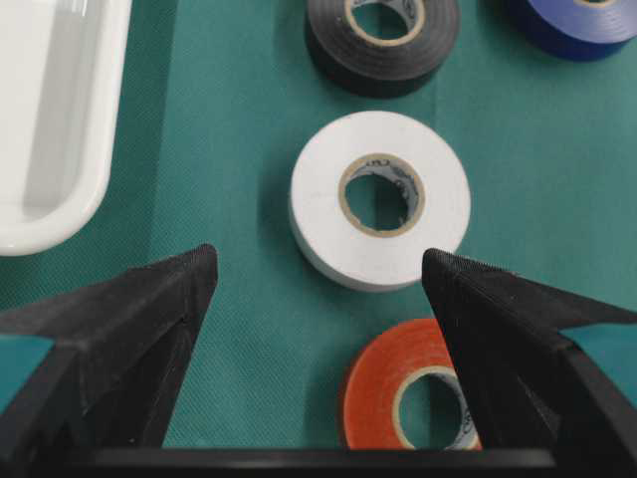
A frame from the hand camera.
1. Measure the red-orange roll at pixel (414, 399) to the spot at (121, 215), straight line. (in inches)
5.6
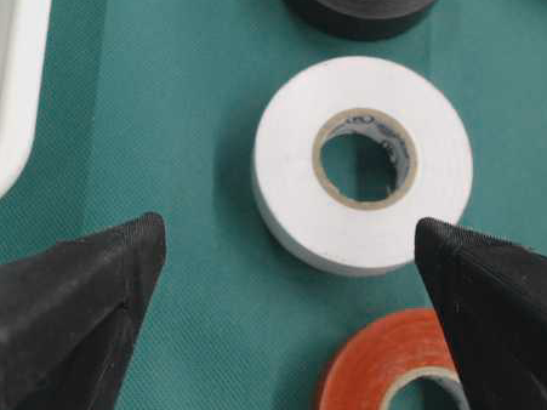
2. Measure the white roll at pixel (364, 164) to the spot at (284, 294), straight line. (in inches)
2.3
